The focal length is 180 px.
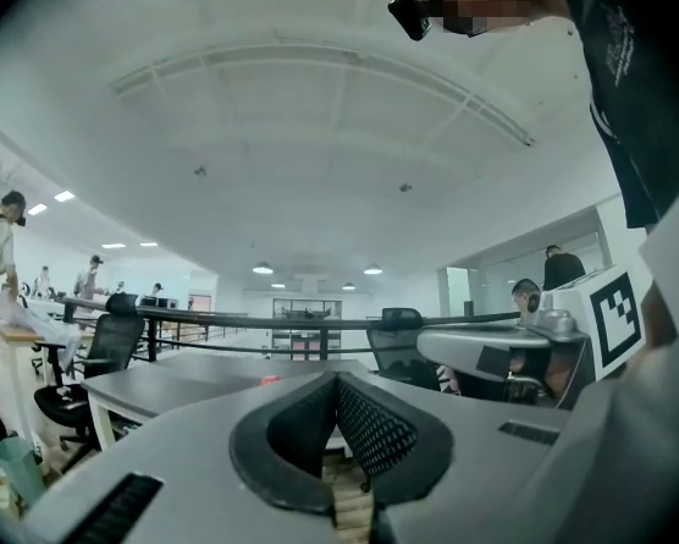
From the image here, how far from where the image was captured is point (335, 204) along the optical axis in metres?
4.190

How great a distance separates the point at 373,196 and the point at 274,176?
6.895 ft

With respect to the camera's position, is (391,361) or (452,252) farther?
(452,252)

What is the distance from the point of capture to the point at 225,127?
208.3 centimetres

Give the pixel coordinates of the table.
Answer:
[161,388]

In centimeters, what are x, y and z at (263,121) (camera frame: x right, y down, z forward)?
(-107.2, -217.1, 212.6)

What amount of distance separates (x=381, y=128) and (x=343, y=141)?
0.608 metres

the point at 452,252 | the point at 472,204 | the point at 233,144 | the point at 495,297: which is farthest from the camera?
the point at 495,297

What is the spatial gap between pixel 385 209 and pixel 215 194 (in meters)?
3.956

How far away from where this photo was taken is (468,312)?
3313mm

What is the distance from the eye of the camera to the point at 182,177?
2.691 metres

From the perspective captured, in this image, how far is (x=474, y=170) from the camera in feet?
9.489

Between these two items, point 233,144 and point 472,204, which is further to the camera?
point 472,204

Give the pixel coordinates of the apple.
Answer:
[266, 378]

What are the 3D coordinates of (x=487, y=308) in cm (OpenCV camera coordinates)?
(443.5, 104.6, 460.0)

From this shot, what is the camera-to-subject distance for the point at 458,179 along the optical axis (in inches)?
125.39

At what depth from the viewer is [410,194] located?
12.510 ft

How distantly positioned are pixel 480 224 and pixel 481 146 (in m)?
1.465

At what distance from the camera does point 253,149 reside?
2.589 metres
